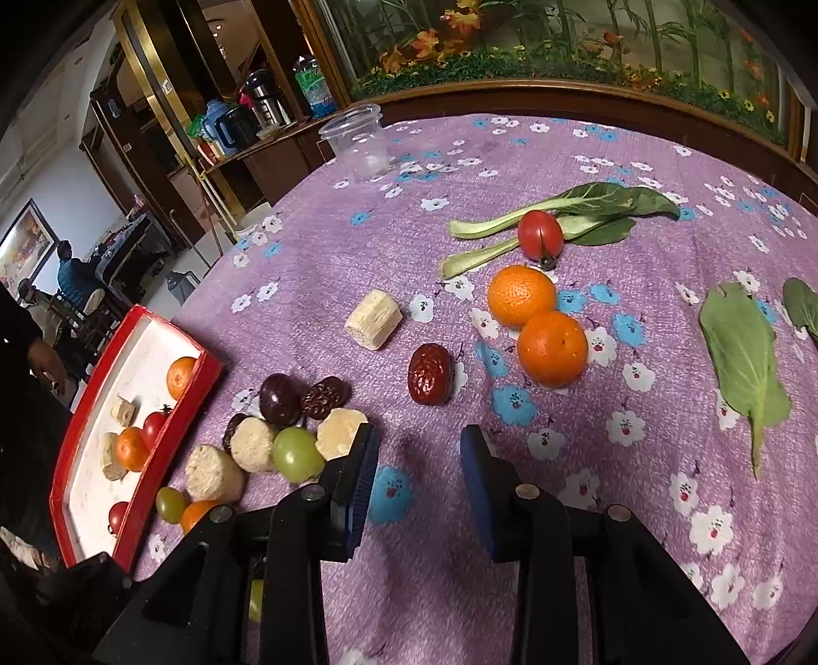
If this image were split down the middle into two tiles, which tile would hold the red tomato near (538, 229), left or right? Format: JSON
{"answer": "right"}

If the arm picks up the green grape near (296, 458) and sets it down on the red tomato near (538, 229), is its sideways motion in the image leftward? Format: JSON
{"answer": "no"}

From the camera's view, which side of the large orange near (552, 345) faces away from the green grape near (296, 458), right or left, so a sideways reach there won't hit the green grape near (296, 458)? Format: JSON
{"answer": "right"}

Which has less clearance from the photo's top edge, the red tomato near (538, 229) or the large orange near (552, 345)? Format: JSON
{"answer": "the red tomato"}

